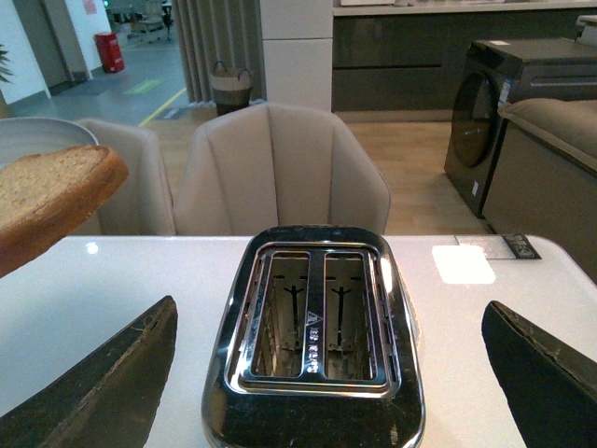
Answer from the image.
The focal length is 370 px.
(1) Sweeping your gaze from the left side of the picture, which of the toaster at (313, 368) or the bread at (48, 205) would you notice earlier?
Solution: the bread
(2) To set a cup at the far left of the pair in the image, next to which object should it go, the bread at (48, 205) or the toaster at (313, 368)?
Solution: the bread
